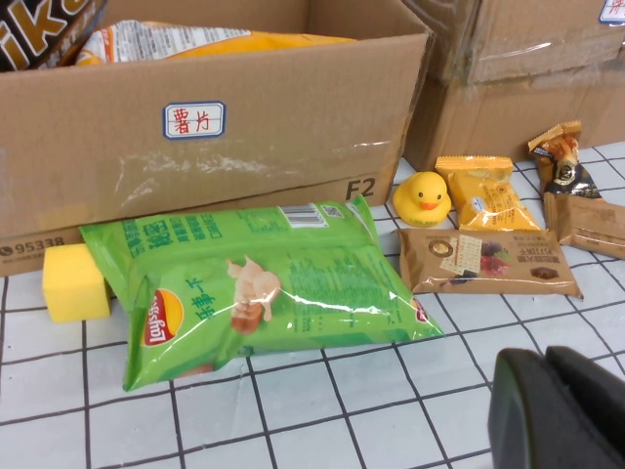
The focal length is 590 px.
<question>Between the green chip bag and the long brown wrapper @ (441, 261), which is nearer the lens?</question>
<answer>the green chip bag</answer>
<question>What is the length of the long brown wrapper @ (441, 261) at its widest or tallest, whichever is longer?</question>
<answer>127mm</answer>
